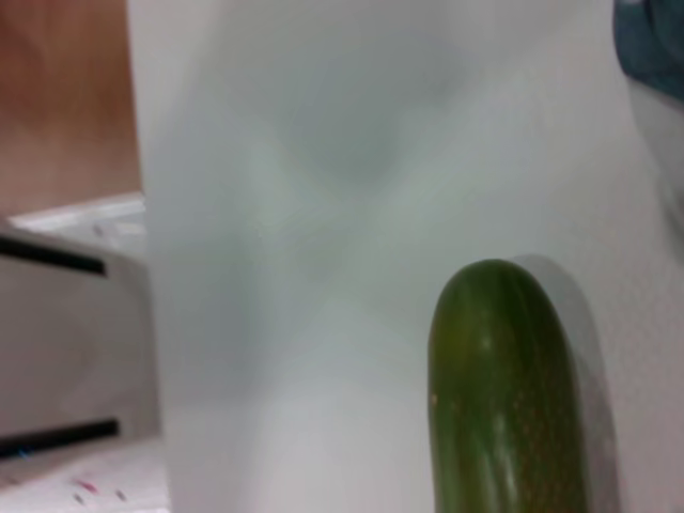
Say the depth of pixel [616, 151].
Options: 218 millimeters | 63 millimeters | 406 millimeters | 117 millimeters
218 millimeters
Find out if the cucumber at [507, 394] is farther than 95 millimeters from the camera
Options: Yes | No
Yes
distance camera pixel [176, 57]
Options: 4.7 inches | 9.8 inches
9.8 inches
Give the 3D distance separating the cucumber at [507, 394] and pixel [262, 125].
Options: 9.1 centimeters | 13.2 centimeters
13.2 centimeters
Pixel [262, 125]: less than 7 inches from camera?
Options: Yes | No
No
